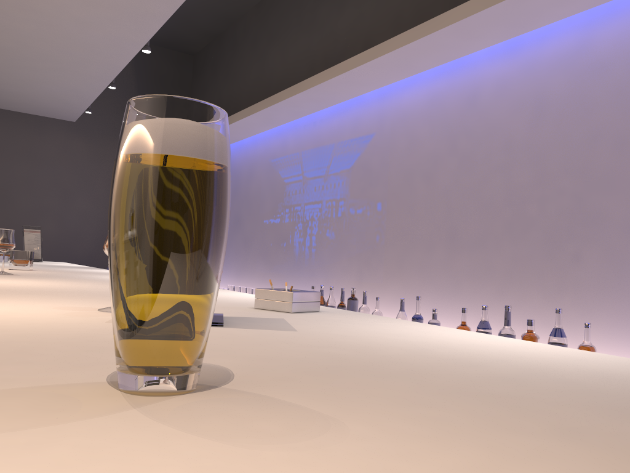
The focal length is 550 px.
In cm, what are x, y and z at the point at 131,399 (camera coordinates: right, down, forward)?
(-15, 13, 44)

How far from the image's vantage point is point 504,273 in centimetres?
293

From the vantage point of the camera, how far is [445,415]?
448mm

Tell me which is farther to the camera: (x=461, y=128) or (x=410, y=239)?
(x=410, y=239)

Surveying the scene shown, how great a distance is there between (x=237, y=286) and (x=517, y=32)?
10.9 feet

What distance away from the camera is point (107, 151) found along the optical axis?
6.88 m

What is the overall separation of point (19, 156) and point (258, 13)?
3.22 meters

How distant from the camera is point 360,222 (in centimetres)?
403

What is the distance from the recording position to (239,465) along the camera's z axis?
1.02 ft

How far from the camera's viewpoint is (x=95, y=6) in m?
3.08

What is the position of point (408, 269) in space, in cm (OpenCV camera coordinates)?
(61, 21, 356)

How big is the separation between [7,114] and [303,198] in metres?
3.92

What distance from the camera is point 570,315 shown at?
8.51ft

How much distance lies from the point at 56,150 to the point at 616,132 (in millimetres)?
6084

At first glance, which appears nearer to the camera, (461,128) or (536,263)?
(536,263)

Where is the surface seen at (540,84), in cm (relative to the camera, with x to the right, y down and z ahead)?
(117, -79, 283)

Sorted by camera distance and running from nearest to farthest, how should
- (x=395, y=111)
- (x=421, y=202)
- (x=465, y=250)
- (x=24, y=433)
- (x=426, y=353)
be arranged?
(x=24, y=433) → (x=426, y=353) → (x=465, y=250) → (x=421, y=202) → (x=395, y=111)

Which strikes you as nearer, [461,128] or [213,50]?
[461,128]

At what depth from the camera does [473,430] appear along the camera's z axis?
41 cm

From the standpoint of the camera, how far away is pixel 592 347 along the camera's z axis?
2221mm

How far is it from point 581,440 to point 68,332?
0.67 meters

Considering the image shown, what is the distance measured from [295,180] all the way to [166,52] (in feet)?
11.9

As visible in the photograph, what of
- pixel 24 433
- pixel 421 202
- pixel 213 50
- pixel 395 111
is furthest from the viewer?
pixel 213 50
